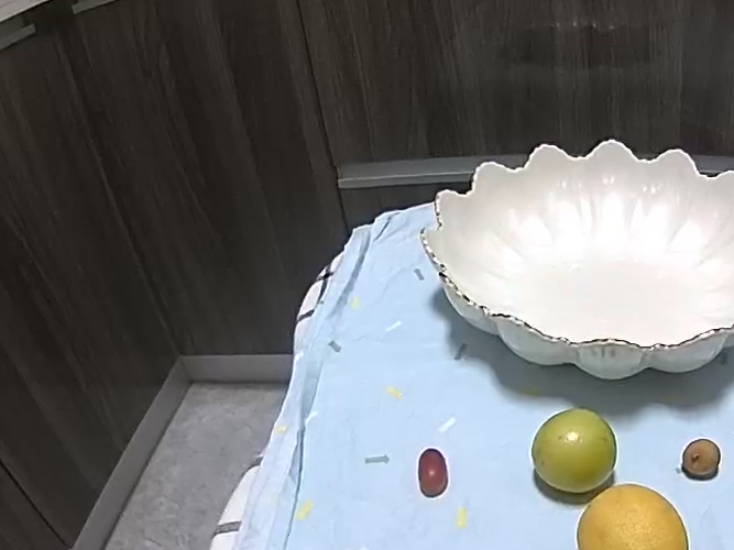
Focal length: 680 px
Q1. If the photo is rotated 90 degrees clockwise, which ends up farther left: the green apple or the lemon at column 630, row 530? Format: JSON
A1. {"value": "the lemon"}

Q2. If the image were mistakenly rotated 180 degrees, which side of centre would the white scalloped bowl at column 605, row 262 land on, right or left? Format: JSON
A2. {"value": "left"}

